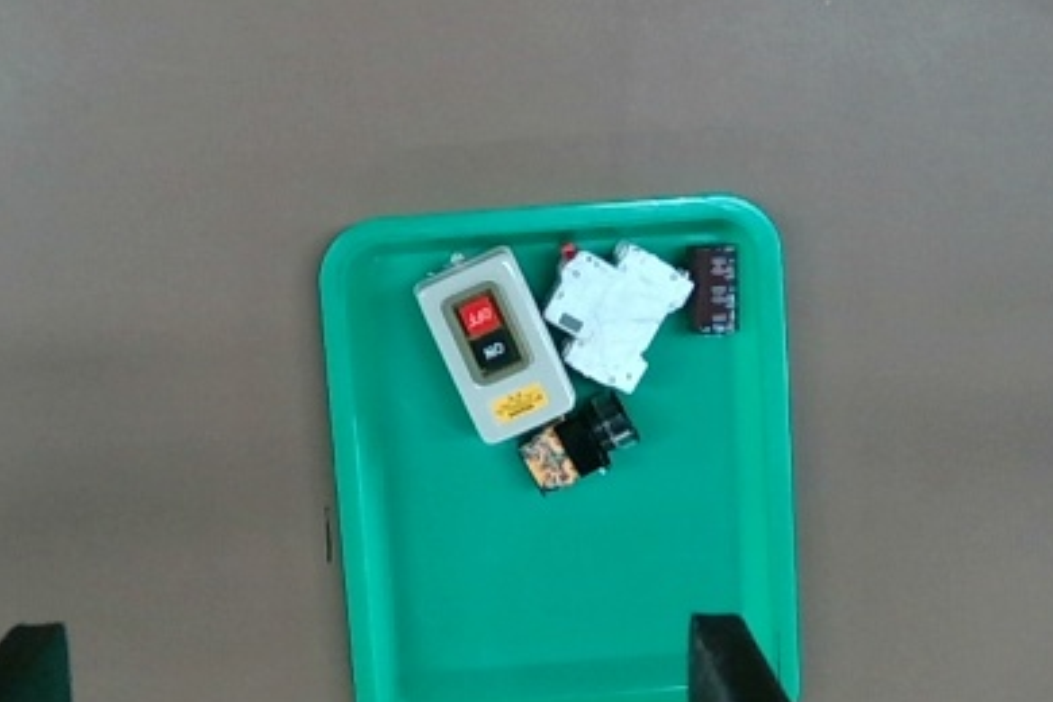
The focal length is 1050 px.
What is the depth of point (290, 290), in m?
0.62
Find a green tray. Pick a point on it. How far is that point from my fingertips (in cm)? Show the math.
Where the fingertips would meet: at (385, 639), depth ≈ 16.4 cm
Green tray: at (517, 616), depth ≈ 64.1 cm
Ahead = object depth - fingertip depth = 64.1 - 16.4 = 47.7 cm
Right of the fingertips ≈ 5.1 cm
Down from the fingertips ≈ 16.7 cm
Straight-line distance = sqrt(ahead^2 + right^2 + down^2) = sqrt(47.7^2 + 5.1^2 + 16.7^2) = 50.8 cm
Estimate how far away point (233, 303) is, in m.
0.62
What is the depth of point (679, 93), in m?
0.61
